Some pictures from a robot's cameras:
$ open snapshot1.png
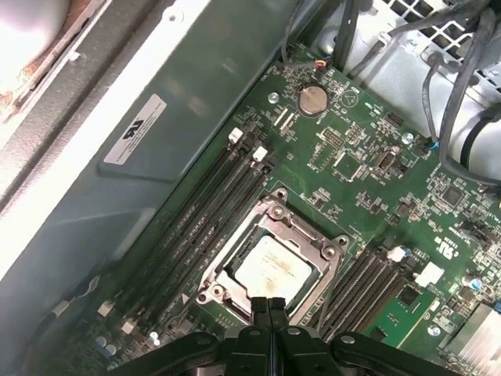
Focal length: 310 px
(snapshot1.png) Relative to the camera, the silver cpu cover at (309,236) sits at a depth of 21.8 cm.
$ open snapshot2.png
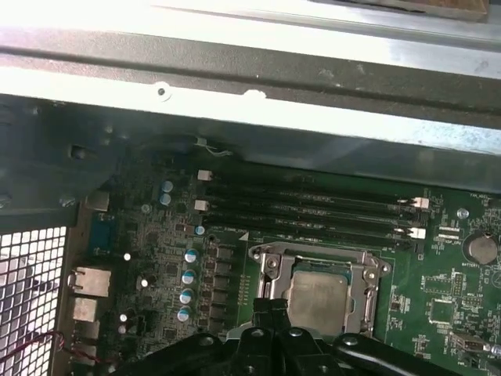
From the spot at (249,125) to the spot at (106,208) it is 15.4 cm.
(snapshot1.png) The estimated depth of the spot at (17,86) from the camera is 24.4 cm.
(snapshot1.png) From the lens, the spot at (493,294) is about 22.4 cm away.
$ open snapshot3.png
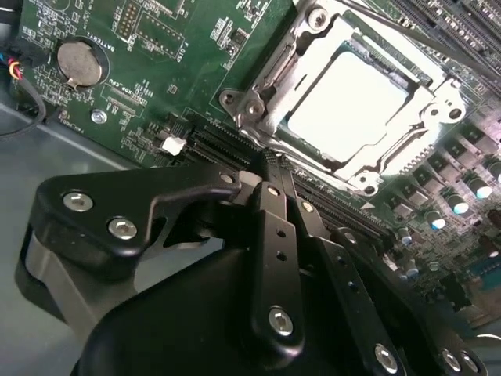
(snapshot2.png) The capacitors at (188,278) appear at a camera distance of 21.4 cm.
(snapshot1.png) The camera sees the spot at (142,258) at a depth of 22.4 cm.
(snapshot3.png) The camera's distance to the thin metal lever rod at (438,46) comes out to 13.0 cm.
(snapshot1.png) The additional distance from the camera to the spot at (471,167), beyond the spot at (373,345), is 13.1 cm.
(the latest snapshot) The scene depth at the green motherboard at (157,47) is 14.0 cm.
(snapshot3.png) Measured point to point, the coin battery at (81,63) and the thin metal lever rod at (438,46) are 15.7 cm apart.
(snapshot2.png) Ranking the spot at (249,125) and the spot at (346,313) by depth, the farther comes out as the spot at (346,313).
